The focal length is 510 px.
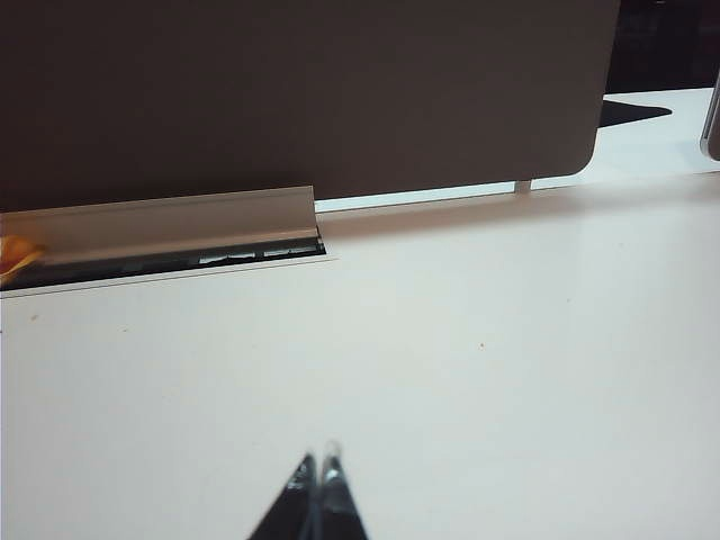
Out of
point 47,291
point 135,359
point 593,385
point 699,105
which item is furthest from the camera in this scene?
point 699,105

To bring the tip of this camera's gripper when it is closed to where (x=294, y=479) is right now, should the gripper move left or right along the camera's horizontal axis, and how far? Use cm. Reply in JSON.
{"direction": "left", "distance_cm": 3.7}

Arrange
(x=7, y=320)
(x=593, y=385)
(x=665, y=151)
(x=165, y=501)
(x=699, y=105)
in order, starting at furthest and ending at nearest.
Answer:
1. (x=699, y=105)
2. (x=665, y=151)
3. (x=7, y=320)
4. (x=593, y=385)
5. (x=165, y=501)

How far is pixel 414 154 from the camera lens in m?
0.690

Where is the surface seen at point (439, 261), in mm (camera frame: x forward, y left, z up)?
(572, -78, 11)

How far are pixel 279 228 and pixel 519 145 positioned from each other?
0.353 metres

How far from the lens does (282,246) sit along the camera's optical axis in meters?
0.620

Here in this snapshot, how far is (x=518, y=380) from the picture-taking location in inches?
15.25

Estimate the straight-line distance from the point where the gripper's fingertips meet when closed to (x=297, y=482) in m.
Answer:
0.235

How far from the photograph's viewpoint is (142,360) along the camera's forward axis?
426mm

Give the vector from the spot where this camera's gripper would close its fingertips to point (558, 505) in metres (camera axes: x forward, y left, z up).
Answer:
(0.196, -0.116, -0.095)

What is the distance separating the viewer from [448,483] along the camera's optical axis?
0.307 metres

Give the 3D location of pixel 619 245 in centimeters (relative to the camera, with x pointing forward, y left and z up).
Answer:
(59.3, -28.8, 3.0)

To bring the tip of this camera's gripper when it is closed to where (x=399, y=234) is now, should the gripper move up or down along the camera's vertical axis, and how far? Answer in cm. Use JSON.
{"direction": "up", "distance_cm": 8.5}

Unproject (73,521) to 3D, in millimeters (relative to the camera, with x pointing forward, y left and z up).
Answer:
(291, 169, -143)

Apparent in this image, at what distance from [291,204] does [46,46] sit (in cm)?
30.6

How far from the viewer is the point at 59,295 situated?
53.0 cm

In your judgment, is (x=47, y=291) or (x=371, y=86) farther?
(x=371, y=86)

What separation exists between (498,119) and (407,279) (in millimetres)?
296

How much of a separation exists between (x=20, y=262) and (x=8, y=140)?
138mm

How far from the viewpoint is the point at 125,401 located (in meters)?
0.382

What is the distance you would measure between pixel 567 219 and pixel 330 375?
42.2 cm

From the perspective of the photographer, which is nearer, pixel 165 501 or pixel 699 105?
pixel 165 501

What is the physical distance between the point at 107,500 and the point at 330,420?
0.142 meters

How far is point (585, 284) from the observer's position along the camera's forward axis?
51.6cm

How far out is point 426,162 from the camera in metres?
0.700
